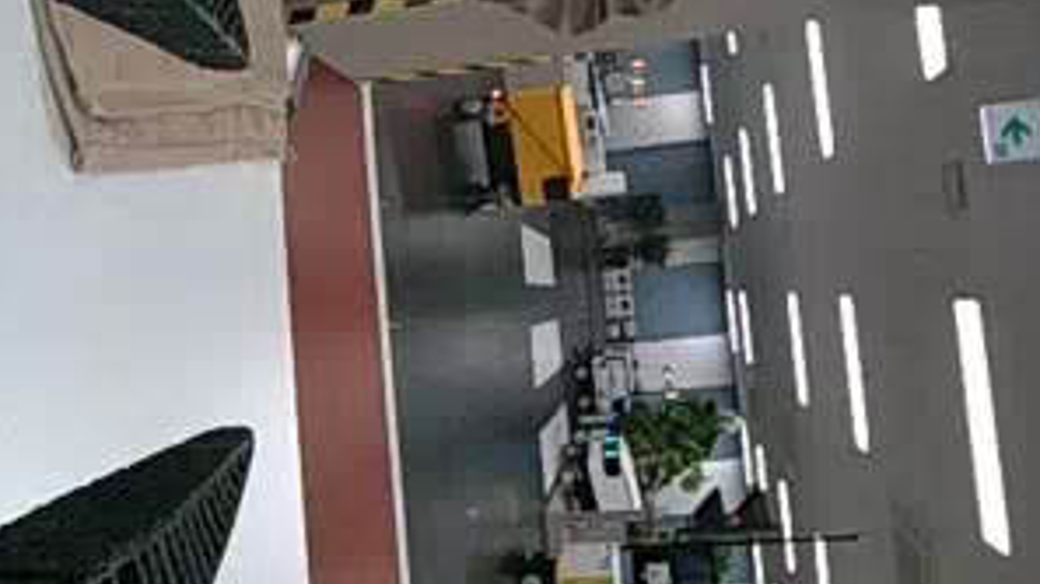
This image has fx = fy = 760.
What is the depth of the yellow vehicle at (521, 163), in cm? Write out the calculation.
Physical size ~ 68.7 cm
Endpoints: (513, 97), (527, 204)
Size in pixels = sqrt((527 - 513)**2 + (204 - 97)**2) = 108 px
Distance from the camera = focal length * physical size / size in pixels = 760 * 68.7 / 108 = 483.4 cm
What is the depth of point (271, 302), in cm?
60.0
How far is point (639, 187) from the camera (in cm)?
1011.1
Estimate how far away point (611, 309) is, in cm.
1010.6
